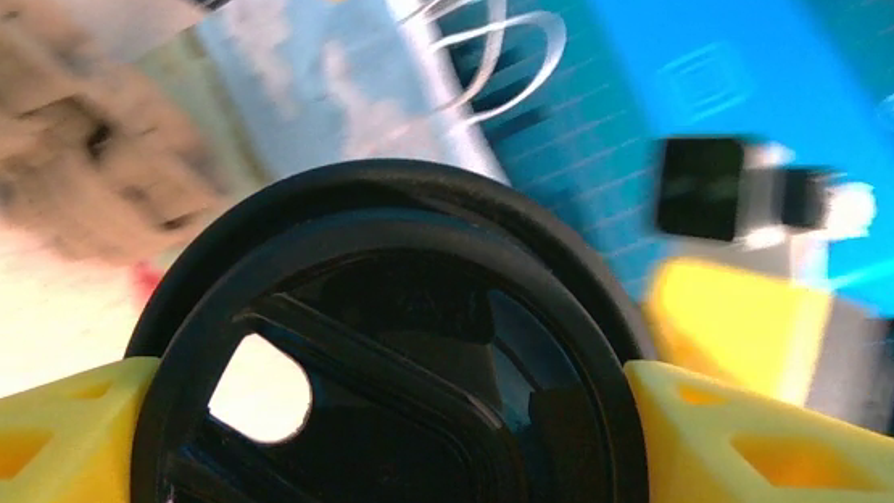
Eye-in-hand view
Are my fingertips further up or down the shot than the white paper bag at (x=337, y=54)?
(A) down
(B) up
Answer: (A)
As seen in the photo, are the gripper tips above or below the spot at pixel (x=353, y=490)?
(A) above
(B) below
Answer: (A)
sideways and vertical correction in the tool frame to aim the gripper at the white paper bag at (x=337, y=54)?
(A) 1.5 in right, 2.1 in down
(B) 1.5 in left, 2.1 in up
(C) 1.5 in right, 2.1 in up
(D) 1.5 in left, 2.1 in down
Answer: (D)
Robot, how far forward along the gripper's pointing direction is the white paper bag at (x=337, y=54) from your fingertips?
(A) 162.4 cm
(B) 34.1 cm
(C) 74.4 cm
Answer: (B)
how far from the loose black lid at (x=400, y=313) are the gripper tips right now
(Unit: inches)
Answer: 0.6 in
